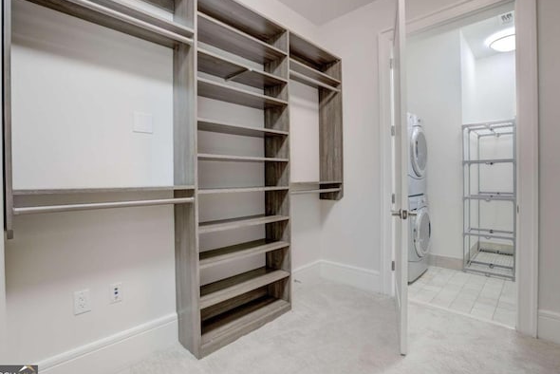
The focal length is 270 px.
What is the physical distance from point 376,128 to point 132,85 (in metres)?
2.00

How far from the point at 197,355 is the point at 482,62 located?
5.10 m

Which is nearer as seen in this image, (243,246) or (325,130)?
(243,246)

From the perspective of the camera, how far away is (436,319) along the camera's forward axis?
2.06 meters

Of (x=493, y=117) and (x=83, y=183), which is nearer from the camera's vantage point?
(x=83, y=183)

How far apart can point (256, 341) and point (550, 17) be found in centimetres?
278

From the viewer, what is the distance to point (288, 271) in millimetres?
2201

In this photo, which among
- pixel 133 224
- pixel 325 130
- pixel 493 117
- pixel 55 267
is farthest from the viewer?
pixel 493 117

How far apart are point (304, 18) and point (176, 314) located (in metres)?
2.89

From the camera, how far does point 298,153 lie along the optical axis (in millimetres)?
2709

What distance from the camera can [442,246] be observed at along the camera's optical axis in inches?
133

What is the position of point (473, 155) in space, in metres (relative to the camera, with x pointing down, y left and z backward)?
(-0.44, -2.64, -3.74)

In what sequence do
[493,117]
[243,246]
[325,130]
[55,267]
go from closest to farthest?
1. [55,267]
2. [243,246]
3. [325,130]
4. [493,117]

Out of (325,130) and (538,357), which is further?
(325,130)

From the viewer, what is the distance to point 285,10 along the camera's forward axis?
102 inches

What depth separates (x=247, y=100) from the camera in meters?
2.08

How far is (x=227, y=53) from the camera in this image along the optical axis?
2.10m

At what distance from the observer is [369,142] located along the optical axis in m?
2.60

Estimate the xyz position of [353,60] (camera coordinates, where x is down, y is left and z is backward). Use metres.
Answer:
(-1.25, -0.72, -2.68)

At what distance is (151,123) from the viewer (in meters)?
1.69

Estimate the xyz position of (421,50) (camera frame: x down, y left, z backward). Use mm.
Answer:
(-1710, -1780, -3413)

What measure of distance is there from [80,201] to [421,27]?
2.74 meters

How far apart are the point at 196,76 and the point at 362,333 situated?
1965 millimetres
